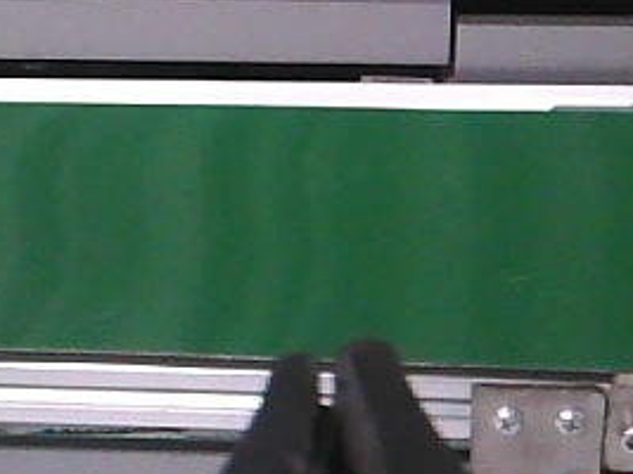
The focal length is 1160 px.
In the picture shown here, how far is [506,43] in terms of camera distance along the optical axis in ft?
1.987

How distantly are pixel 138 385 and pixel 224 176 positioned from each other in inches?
3.82

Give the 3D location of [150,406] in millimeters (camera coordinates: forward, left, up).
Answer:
(313, 44, -44)

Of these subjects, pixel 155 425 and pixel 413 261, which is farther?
pixel 413 261

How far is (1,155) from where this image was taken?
402 mm

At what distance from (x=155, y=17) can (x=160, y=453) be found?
0.296 metres

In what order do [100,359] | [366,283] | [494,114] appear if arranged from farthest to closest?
[494,114] → [366,283] → [100,359]

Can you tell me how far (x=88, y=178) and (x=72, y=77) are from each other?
10.26 inches

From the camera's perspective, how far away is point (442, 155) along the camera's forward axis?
0.396m

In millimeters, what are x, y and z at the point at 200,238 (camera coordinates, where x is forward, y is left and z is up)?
(356, 35, 0)

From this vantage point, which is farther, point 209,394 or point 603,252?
point 603,252

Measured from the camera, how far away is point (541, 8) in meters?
0.601

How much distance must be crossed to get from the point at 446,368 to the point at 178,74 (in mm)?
364

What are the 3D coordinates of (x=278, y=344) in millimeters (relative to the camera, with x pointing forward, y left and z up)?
(311, 10, -28)

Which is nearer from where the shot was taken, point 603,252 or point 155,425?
point 155,425

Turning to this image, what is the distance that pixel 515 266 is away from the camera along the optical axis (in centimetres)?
33.9

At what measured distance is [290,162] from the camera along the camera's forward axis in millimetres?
395

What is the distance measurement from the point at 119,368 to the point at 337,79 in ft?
1.128

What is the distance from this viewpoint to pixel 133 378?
12.19 inches

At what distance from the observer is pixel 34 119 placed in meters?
0.423

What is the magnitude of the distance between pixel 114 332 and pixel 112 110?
13.5 cm

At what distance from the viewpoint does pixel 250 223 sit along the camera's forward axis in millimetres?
362

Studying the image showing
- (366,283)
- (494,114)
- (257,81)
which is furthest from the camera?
(257,81)
